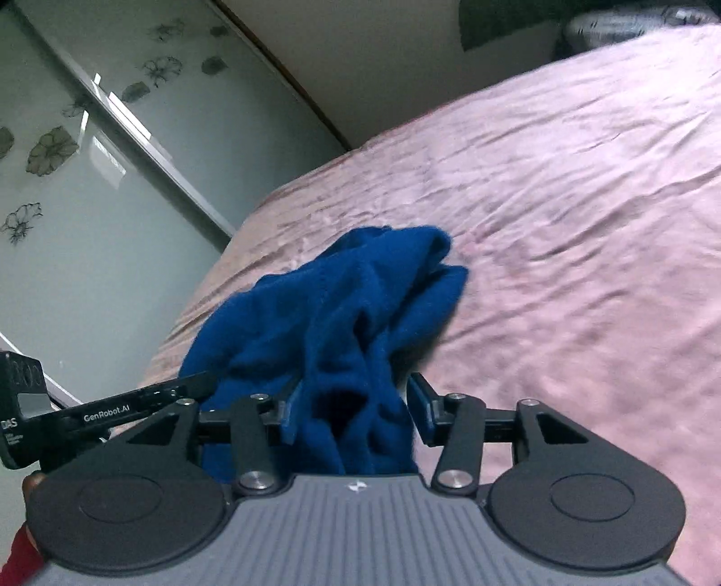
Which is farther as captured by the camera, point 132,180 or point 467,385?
point 132,180

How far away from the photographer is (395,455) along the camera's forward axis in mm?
127

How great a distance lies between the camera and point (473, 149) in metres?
0.327

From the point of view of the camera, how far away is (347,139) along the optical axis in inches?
61.01

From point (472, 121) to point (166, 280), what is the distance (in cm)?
92.3

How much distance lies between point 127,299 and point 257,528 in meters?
1.003

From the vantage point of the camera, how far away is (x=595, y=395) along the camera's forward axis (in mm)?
115

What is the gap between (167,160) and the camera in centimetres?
90.8

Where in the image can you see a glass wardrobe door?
(90, 180)

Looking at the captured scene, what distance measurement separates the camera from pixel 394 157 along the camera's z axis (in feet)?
1.510

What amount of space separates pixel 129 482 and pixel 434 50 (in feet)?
4.834

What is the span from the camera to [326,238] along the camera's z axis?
0.399 meters

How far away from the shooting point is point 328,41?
1135 mm

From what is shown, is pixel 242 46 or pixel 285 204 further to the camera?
pixel 242 46

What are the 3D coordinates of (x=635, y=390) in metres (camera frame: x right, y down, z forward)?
(0.116, 0.037, 0.101)

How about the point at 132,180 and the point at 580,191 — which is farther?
the point at 132,180

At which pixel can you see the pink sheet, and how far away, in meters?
[563, 203], 0.195 meters

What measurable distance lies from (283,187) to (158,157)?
19.70 inches

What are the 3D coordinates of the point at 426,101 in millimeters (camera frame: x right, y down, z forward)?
(294, -863, 1239)
